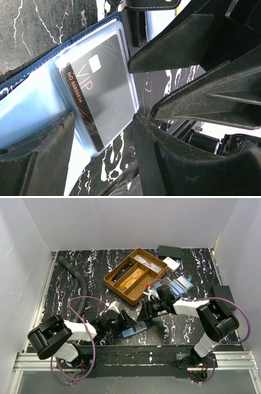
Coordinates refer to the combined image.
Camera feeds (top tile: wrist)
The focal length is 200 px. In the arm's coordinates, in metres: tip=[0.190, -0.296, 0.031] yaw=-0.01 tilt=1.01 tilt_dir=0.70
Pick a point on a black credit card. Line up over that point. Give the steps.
Black credit card: pixel (102, 86)
Where the gripper would land: (95, 114)
Gap right in the image ≈ 0.008 m
Gap up in the image ≈ 0.021 m
Image right, in the arm's axes = (cos(yaw), sin(yaw)) = (cos(-0.01), sin(-0.01)) = (1.000, -0.010)
Image up, in the arm's axes = (-sin(yaw), cos(yaw)) = (0.010, 1.000)
Move = gap right × image right + gap up × image up = 0.008 × (1.000, -0.010) + 0.021 × (0.010, 1.000) = (0.008, 0.021) m
Target = tip + move = (0.190, -0.296) + (0.008, 0.021) = (0.198, -0.275) m
Length of the move = √(0.008² + 0.021²) = 0.022 m
Already lined up (within 0.02 m)? 0.022 ≥ 0.02, so no
